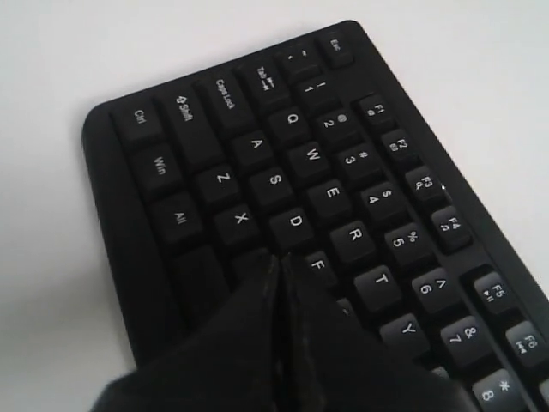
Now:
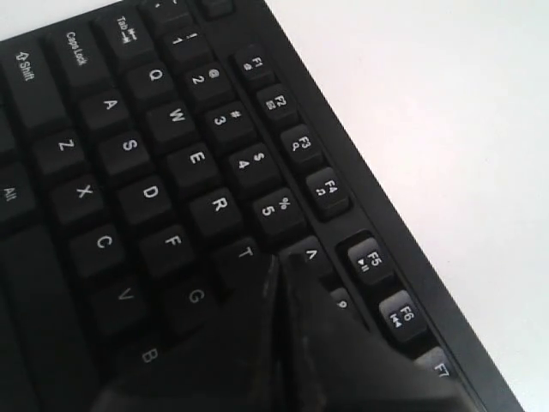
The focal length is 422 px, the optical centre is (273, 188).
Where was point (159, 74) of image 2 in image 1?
[295, 118]
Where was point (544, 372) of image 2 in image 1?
out of view
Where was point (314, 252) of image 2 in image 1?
[443, 282]
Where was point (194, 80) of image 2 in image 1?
[325, 124]
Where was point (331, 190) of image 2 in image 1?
[454, 226]
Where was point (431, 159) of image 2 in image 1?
[530, 199]
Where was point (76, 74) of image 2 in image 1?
[227, 116]
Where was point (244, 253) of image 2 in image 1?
[380, 279]
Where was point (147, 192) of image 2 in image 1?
[293, 221]
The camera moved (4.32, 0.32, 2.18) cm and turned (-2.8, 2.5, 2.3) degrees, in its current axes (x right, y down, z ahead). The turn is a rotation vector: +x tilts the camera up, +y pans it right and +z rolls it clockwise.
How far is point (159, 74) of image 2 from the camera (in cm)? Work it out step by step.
Match in image 1: (295, 118)
Lens distortion: small
Without the rotation = (295, 118) rotated by (2.8, -2.5, -2.3) degrees = (273, 96)
Parallax in x = 273 - 159 = 114 px
Pixels from centre = 273 - 273 = 0 px
Depth = (focal length * move right - pixels from centre * move ahead) / parallax = (422 * 4.32 - 0 * 2.18) / 114 = (1823.04 - 0) / 114 = 1823.04 / 114 = 16.0 cm
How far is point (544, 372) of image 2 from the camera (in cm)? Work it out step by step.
Match in image 1: out of view, so can't triangulate
Estimated depth ~ 15.7 cm
